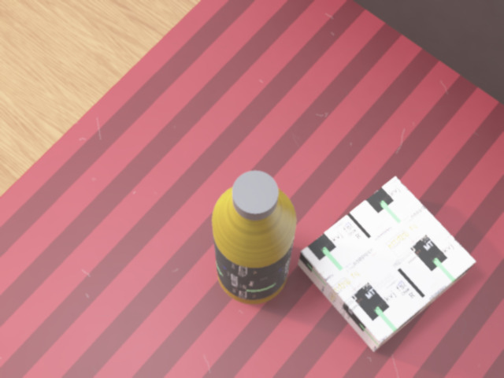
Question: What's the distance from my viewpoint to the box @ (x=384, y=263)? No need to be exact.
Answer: 689 mm

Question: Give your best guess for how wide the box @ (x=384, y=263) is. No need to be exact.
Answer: 109 mm

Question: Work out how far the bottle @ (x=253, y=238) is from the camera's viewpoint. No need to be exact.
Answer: 582 mm

